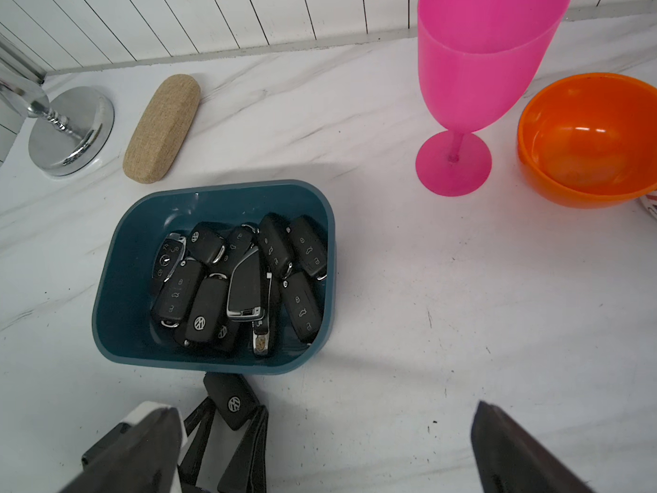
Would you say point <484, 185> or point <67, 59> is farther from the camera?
point <67, 59>

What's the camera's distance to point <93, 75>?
about 56.3 centimetres

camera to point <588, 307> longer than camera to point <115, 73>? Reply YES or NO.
NO

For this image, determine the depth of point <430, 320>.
about 29.9 centimetres

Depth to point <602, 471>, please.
about 23.7 centimetres

